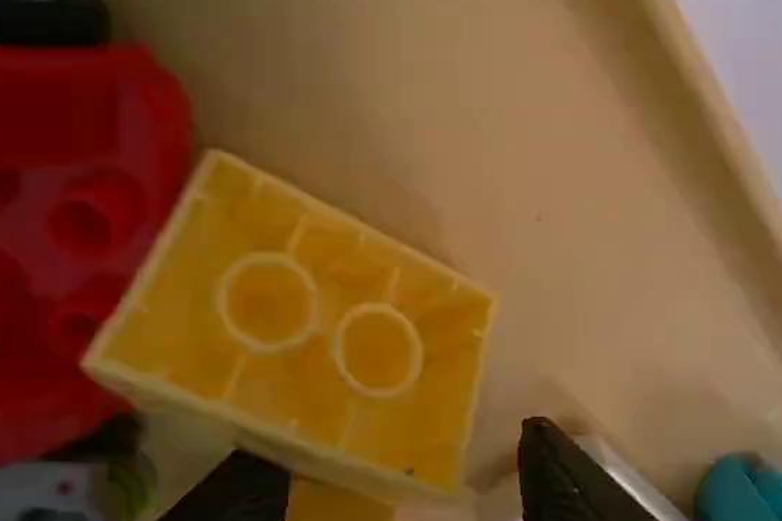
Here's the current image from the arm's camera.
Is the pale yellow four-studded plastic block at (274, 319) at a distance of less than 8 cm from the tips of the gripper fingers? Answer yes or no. yes
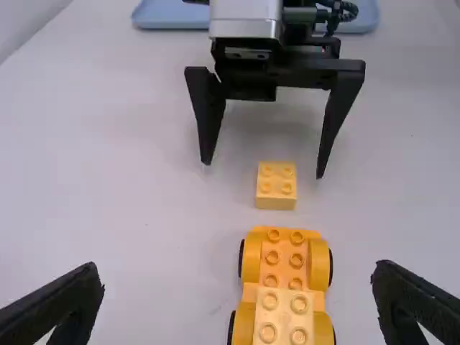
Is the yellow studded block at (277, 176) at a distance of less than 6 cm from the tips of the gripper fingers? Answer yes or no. no
